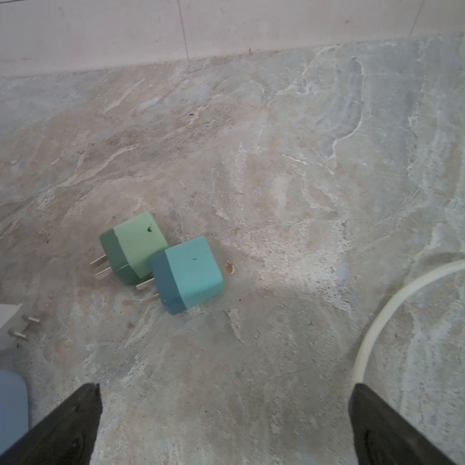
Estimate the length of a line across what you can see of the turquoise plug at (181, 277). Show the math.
True size ≈ 4.5 cm
Endpoints: (157, 287), (216, 263)
Size in pixels = √((216 - 157)² + (287 - 263)²) = 64 px
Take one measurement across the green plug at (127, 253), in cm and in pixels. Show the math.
True size ≈ 4.6 cm
Endpoints: (114, 227), (142, 280)
Size in pixels = √((142 - 114)² + (280 - 227)²) = 60 px
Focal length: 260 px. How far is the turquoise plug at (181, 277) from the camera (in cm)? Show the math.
Distance = focal length × true size / size in pixels = 260 × 4.5 / 64 = 18.3 cm
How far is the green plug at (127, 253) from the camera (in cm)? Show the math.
Distance = focal length × true size / size in pixels = 260 × 4.6 / 60 = 19.9 cm
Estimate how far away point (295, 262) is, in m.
0.21
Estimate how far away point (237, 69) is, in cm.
34.3
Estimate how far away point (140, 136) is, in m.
0.30
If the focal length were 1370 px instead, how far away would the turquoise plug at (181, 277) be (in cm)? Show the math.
Distance = focal length × true size / size in pixels = 1370 × 4.5 / 64 = 96.3 cm
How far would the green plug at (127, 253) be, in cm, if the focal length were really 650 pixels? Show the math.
Distance = focal length × true size / size in pixels = 650 × 4.6 / 60 = 49.8 cm
